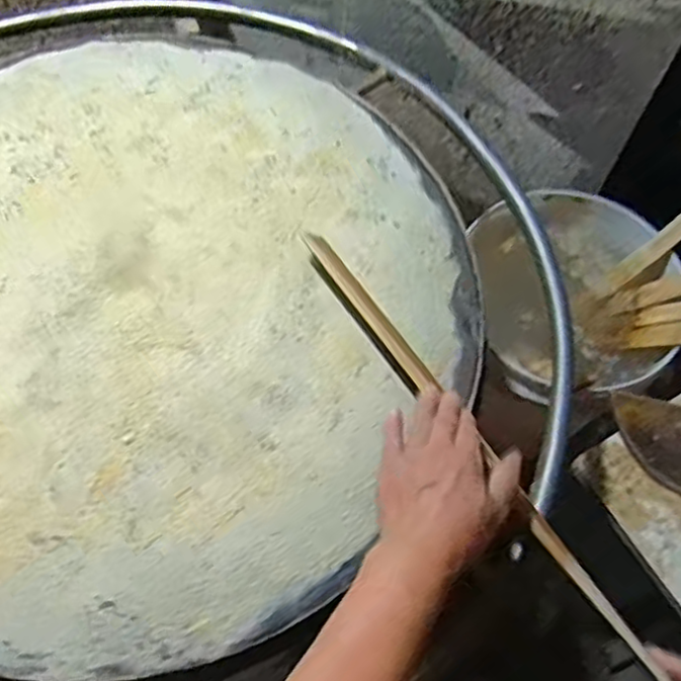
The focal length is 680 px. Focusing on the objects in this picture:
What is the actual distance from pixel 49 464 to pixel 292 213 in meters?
0.316

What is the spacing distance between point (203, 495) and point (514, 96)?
728mm

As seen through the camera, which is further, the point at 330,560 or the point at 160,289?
the point at 160,289

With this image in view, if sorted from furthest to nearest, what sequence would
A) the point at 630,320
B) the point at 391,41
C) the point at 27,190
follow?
the point at 391,41, the point at 630,320, the point at 27,190

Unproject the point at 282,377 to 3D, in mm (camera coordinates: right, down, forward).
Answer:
(-50, 33, 583)

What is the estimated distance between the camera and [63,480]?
529 mm

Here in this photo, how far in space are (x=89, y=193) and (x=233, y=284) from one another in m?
0.173

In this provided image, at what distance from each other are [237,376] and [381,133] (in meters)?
0.308

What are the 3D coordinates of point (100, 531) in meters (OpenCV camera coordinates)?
(-0.188, 0.149, 0.512)

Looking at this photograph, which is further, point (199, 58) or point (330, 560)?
point (199, 58)

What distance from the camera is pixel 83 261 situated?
2.046 ft

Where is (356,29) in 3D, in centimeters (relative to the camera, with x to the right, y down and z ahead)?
(1.9, -41.3, 97.3)

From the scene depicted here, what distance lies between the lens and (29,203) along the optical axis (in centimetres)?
65.2

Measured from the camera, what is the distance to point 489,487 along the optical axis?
476 mm

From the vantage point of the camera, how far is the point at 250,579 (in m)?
0.504

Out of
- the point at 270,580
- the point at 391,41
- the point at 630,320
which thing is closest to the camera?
the point at 270,580

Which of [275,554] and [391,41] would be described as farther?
[391,41]

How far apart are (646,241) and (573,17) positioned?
0.279 m

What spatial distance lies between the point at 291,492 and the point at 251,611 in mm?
98

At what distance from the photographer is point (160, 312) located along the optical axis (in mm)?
605

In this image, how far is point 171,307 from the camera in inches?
23.92

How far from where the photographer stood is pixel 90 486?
0.528 m

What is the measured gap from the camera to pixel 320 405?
0.573 metres
